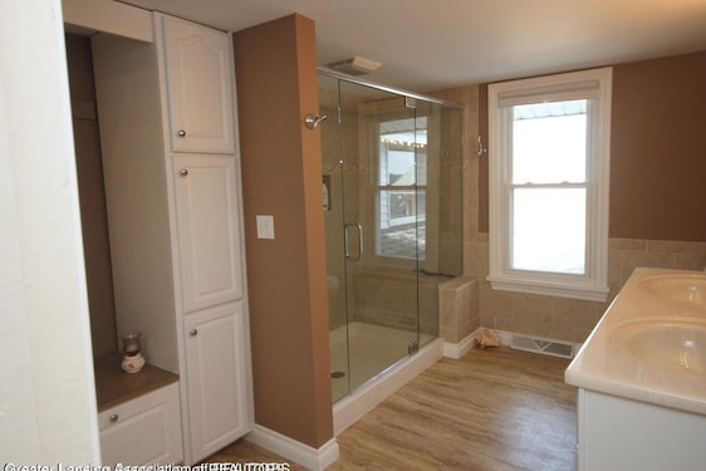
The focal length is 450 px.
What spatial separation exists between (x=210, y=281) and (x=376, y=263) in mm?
1694

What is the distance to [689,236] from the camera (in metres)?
3.04

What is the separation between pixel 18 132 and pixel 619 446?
1.59m

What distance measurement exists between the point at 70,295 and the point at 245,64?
2212 millimetres

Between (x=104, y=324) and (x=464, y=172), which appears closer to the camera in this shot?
(x=104, y=324)

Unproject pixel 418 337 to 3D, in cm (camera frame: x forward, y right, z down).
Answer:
(367, 54, 83)

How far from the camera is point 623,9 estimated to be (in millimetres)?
2148

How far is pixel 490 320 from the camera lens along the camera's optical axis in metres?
3.99

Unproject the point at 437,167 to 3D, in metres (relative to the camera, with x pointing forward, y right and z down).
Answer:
(3.89, 0.74, -0.59)

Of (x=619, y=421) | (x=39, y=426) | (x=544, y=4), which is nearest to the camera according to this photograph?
(x=39, y=426)

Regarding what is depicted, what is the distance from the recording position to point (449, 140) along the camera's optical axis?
3.90 meters

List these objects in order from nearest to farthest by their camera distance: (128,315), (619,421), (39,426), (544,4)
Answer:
1. (39,426)
2. (619,421)
3. (544,4)
4. (128,315)

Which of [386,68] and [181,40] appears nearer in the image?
[181,40]

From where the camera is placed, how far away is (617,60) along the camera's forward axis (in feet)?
10.1

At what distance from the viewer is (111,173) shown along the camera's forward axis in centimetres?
244

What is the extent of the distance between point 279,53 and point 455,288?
2.38 m

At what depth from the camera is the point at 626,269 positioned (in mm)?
3310

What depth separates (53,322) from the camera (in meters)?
0.36

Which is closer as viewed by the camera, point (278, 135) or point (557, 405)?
point (278, 135)

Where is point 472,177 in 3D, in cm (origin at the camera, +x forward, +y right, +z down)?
(394, 106, -51)

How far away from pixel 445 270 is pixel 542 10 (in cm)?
236

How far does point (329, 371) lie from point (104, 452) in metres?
1.06

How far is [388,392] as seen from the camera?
124 inches
